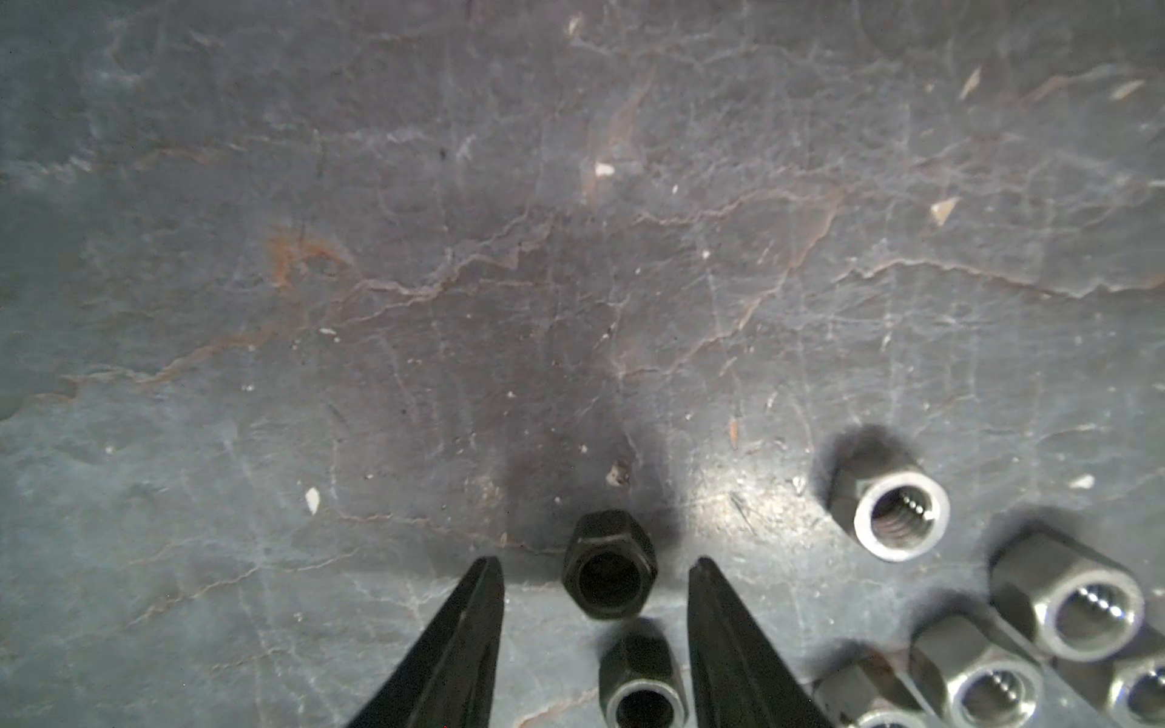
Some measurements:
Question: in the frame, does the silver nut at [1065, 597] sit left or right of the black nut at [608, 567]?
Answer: Right

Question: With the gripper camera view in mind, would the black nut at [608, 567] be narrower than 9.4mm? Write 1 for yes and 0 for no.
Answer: 0

